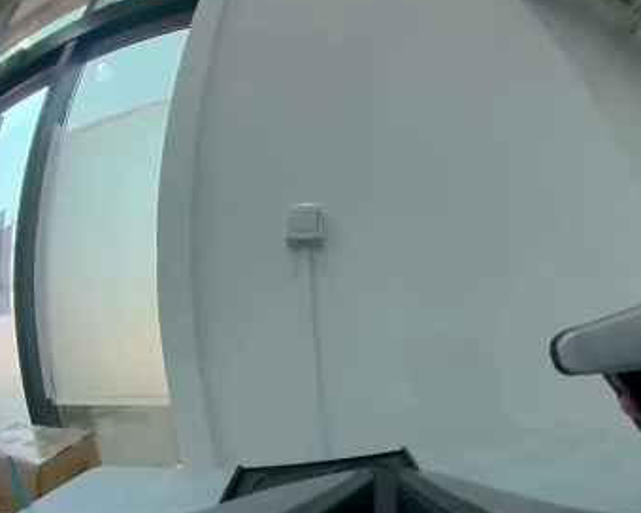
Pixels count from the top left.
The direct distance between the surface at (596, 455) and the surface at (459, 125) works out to 35.4 inches.
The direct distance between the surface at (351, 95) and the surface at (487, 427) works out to 40.1 inches.
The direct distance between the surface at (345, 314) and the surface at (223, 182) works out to 18.3 inches.
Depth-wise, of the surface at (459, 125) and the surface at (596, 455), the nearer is the surface at (596, 455).
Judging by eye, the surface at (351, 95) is 31.7 inches from the camera.
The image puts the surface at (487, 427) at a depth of 23.4 inches.
